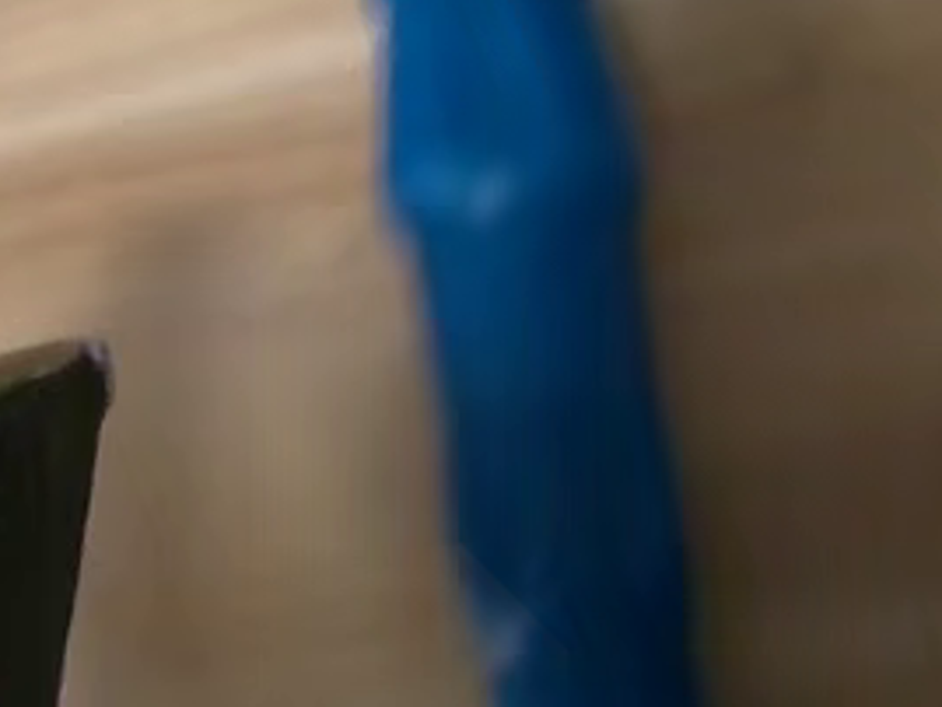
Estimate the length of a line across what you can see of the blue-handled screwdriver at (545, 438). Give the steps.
Actual size ≈ 1.6 cm
Edge pixels: (447, 455), (661, 420)
Size in pixels = √((661 - 447)² + (455 - 420)²) = 217 px
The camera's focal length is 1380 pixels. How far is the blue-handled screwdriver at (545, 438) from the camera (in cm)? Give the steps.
Distance from the camera = focal length · actual size / size in pixels = 1380 · 1.6 / 217 = 10.2 cm
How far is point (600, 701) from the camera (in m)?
0.094
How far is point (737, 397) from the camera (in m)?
0.108
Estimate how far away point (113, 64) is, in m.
0.130
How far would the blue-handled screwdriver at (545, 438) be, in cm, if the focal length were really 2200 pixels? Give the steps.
Distance from the camera = focal length · actual size / size in pixels = 2200 · 1.6 / 217 = 16.2 cm
